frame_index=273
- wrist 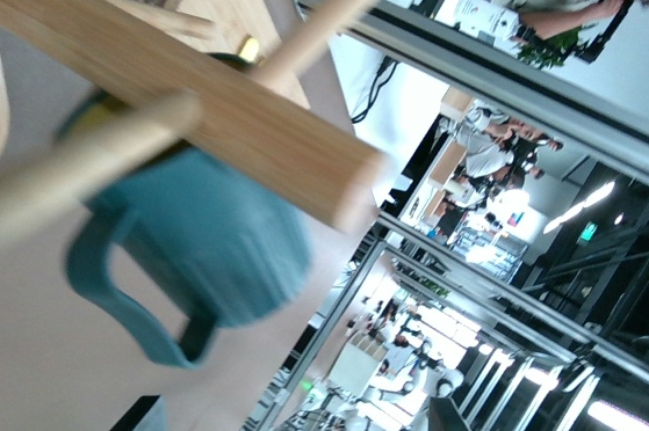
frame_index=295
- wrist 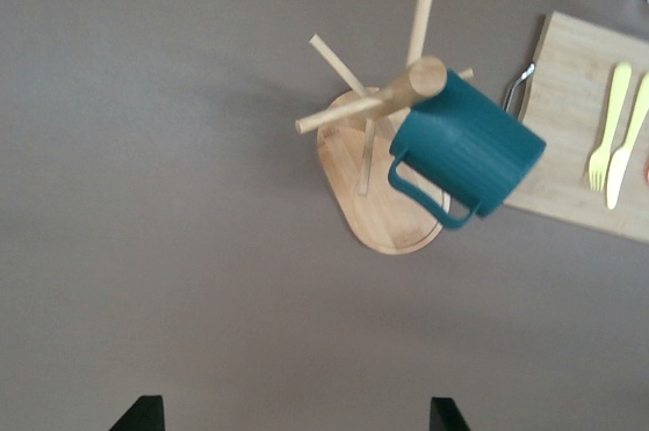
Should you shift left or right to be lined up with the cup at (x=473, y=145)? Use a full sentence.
Compared with the jaws, the cup at (x=473, y=145) is off to the right.
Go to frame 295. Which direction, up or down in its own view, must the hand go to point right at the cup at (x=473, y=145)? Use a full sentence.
Judging by the wrist camera, the tool tip reaches alignment with the cup at (x=473, y=145) by moving up.
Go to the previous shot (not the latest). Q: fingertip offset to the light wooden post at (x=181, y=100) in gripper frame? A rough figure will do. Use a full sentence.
Your fingertips get to the light wooden post at (x=181, y=100) if you move the hand 3 cm left, 11 cm up and 4 cm back.
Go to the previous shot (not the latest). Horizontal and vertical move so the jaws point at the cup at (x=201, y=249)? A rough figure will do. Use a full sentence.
Pointing the fingers straight at the cup at (x=201, y=249) calls for a shift of 3 cm left and 6 cm up.
